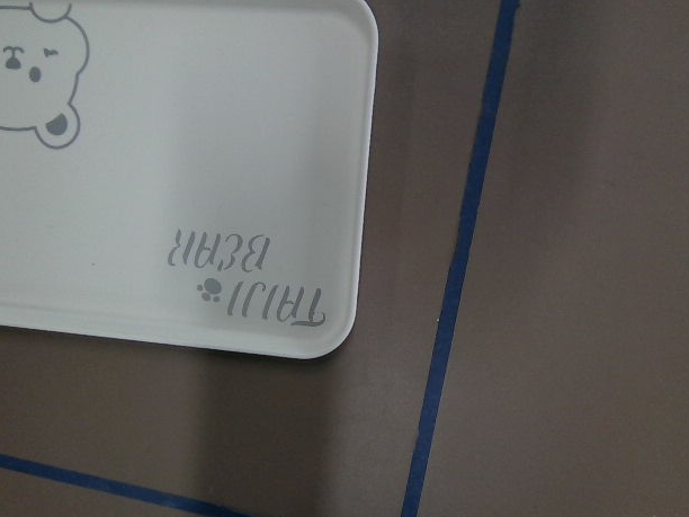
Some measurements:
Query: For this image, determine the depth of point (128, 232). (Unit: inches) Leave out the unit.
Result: 13.2
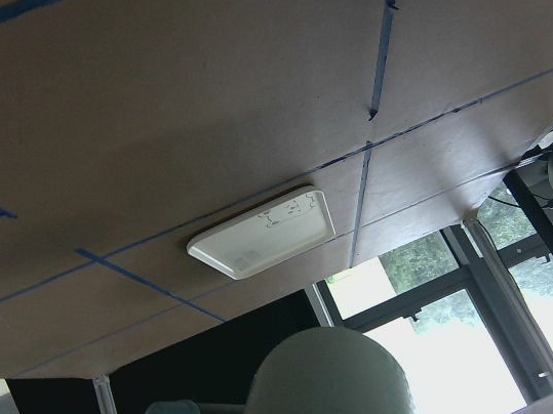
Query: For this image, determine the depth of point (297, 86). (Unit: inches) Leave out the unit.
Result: 18.2
